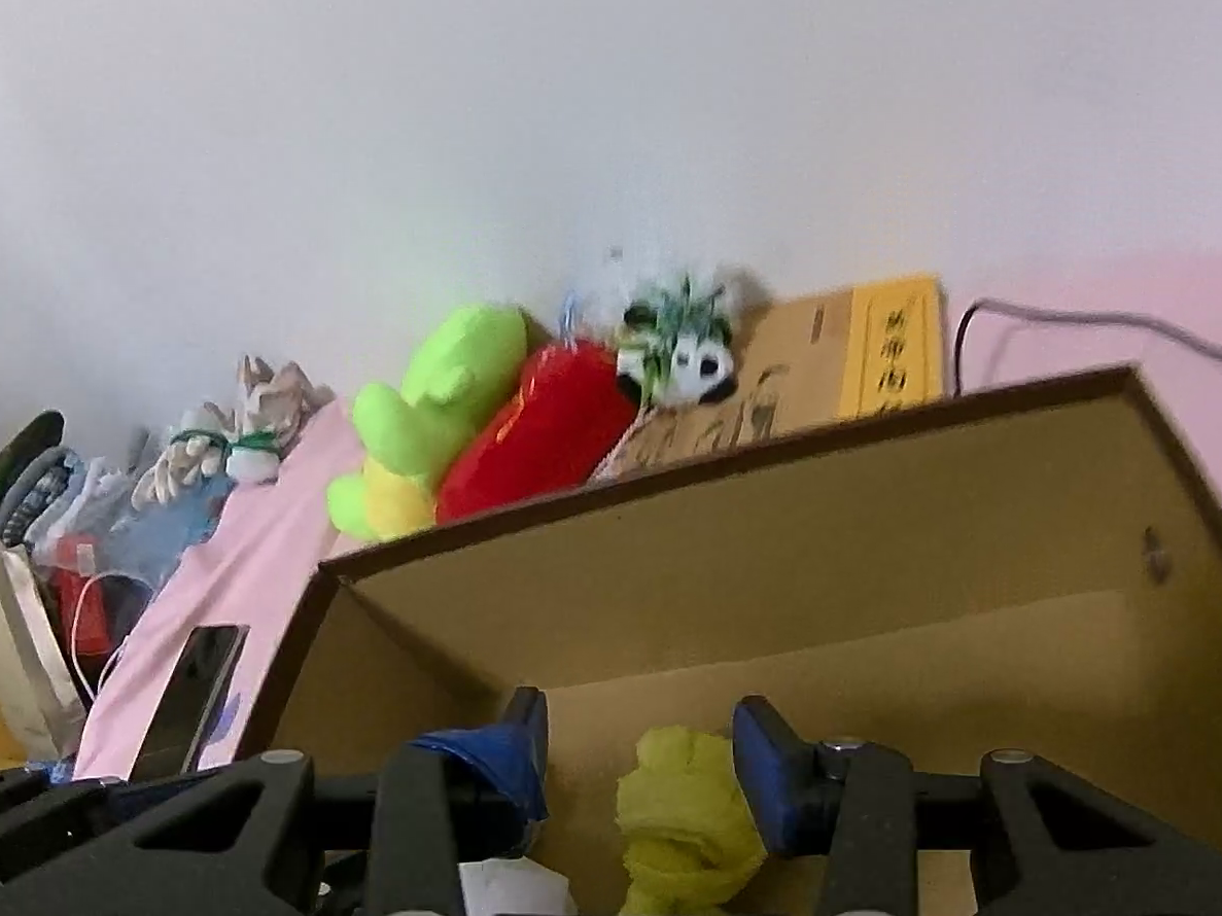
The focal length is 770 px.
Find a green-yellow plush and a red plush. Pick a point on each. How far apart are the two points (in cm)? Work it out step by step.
Green-yellow plush: pixel (415, 427), depth ≈ 44.5 cm
Red plush: pixel (569, 414), depth ≈ 44.1 cm
Difference across the image ≈ 9.4 cm
Depth difference = 44.5 − 44.1 = 0.4 cm
Distance = √(difference across the image² + depth difference²) = √(9.4² + 0.4²) = 9.4 cm
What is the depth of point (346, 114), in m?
0.453
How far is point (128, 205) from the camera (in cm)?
55.2
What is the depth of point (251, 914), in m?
0.053
